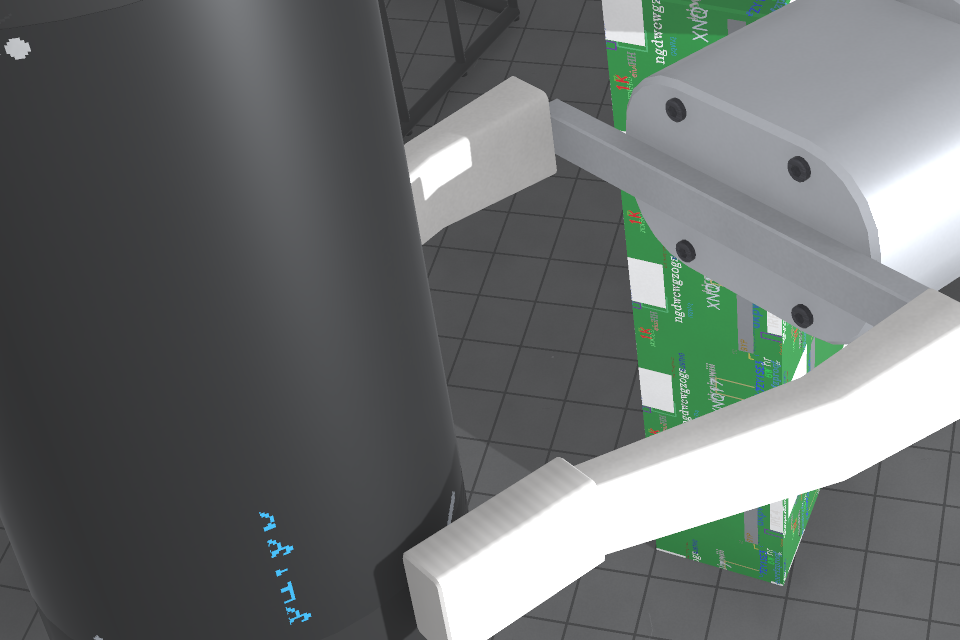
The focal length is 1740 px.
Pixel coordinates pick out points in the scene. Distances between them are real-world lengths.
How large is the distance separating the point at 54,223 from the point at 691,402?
0.43 m

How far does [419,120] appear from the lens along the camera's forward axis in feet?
2.97

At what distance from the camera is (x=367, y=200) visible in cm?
24.2

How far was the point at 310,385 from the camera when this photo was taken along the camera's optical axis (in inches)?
9.64

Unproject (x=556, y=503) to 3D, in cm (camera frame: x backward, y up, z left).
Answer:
(-27.5, -2.9, -1.2)

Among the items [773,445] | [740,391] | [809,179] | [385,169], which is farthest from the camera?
[740,391]

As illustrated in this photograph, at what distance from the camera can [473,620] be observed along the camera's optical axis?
0.27 m

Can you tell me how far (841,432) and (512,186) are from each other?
0.384ft

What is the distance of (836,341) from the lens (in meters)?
0.34

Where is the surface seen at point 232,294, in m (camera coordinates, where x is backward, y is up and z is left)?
(-0.231, 0.003, 0.033)

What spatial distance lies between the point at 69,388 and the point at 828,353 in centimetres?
47.4

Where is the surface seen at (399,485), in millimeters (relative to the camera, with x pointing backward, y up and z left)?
(-268, -25, 12)

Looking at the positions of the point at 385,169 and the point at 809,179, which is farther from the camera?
the point at 809,179

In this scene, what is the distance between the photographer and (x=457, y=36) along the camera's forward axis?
91.2 centimetres

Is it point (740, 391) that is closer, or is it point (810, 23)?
point (810, 23)

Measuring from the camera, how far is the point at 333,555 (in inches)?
10.34

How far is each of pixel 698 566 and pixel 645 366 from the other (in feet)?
0.40

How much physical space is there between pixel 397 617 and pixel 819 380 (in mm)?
80

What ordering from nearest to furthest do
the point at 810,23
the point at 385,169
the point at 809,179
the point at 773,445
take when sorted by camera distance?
the point at 385,169 → the point at 773,445 → the point at 809,179 → the point at 810,23

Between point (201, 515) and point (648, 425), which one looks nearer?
point (201, 515)

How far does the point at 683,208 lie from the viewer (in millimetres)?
355

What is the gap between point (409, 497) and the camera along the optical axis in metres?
0.27

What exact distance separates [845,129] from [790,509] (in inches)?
14.40
